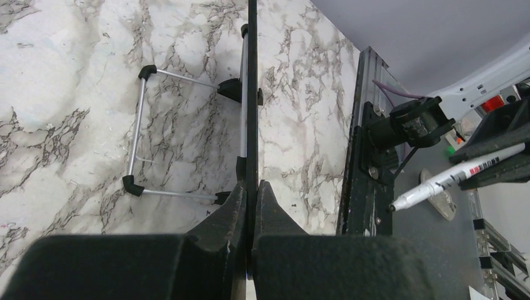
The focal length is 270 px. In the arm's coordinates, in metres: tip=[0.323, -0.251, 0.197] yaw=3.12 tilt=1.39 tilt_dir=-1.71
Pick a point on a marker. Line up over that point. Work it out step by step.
Marker: pixel (468, 168)
Going straight down, the gripper lands at: (165, 238)
Gap right in the picture ~ 0.119 m
Gap up in the picture ~ 0.018 m
Picture right, in the arm's axes = (cos(yaw), sin(yaw)) = (cos(3.12), sin(3.12)) = (-1.000, 0.022)
Picture up, in the arm's axes = (-sin(yaw), cos(yaw)) = (-0.022, -1.000)
Move = gap right * picture right + gap up * picture up = 0.119 * (-1.000, 0.022) + 0.018 * (-0.022, -1.000) = (-0.119, -0.015) m
Target = tip + move = (0.323, -0.251) + (-0.119, -0.015) = (0.204, -0.266) m
Length of the move = sqrt((-0.119)**2 + (-0.015)**2) = 0.120 m
Lined up to begin with (within 0.02 m)? 0.120 >= 0.02, so no
